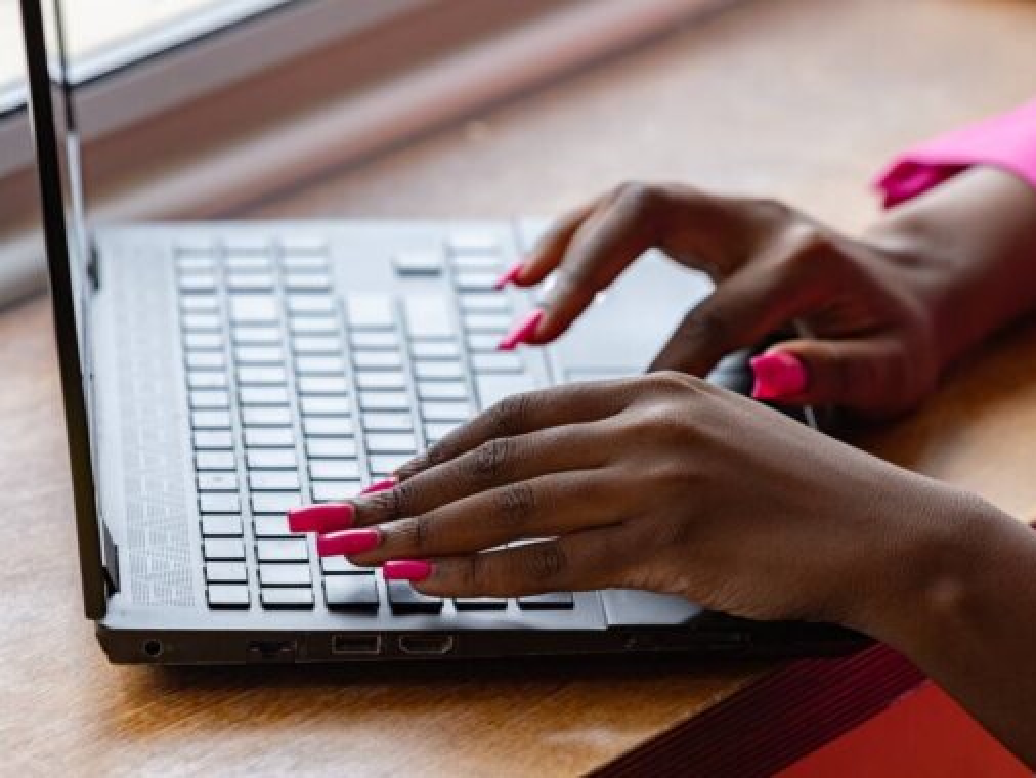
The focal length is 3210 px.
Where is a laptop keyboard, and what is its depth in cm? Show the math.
Location: (328, 402)
Edges: (246, 607), (402, 254)
Apparent span = √((402 − 246)² + (607 − 254)²) = 386 px
Actual span ≈ 20.0 cm
Depth = focal length × actual span ÷ apparent span = 3210 × 20.0 ÷ 386 = 166.3 cm
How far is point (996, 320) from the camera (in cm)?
182.6
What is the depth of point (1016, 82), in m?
2.176
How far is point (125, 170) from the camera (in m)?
1.997
